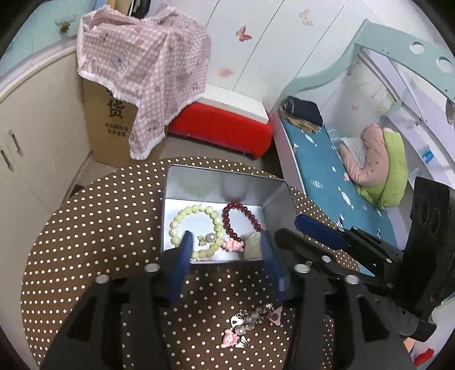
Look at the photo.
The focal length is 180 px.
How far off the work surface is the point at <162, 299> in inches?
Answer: ~4.5 inches.
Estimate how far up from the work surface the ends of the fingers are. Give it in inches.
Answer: ~3.1 inches.
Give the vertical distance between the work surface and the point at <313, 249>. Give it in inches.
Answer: ~4.2 inches.
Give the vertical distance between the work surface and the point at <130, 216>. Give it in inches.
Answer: ~0.0 inches.
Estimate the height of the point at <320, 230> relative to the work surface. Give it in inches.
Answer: ~3.6 inches.
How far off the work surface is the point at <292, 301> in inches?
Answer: ~5.3 inches.
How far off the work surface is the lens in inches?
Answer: ~7.8 inches.
